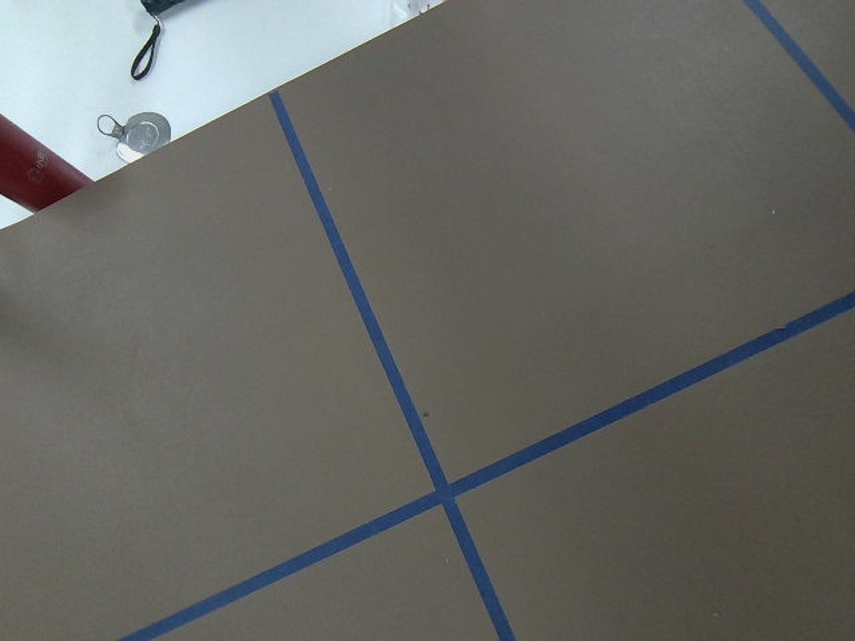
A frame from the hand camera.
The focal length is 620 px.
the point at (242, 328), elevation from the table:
0.0 cm
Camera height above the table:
46.5 cm
